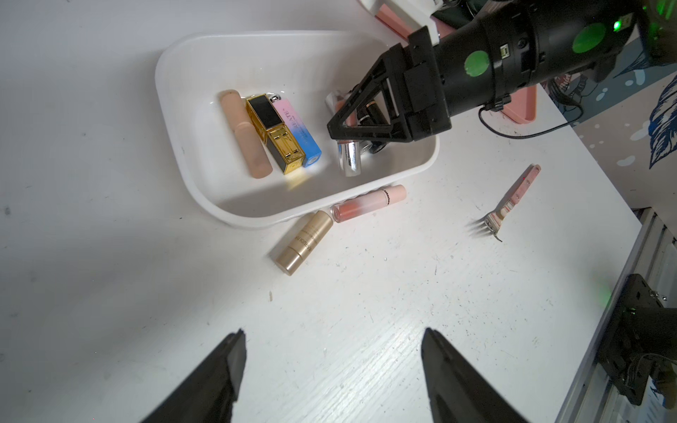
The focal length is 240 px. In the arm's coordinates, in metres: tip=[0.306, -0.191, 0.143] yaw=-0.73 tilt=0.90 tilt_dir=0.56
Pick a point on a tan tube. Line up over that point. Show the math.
Tan tube: at (248, 138)
Spot straight below the gripper: (285, 323)
Gap right in the picture ~ -0.051 m
Gap up in the picture ~ 0.157 m
Picture right, in the arm's axes = (cos(yaw), sin(yaw)) = (cos(-0.73), sin(-0.73)) = (0.745, -0.667)
Picture up, in the arm's axes = (-sin(yaw), cos(yaw)) = (0.667, 0.745)
Move = gap right * picture right + gap up * picture up = -0.051 * (0.745, -0.667) + 0.157 * (0.667, 0.745) = (0.067, 0.151) m
Target = tip + move = (0.306, -0.191) + (0.067, 0.151) = (0.373, -0.040) m
Distance to move = sqrt(0.067**2 + 0.151**2) = 0.165 m
Lined up before moving (within 0.02 m)? 0.165 >= 0.02, so no
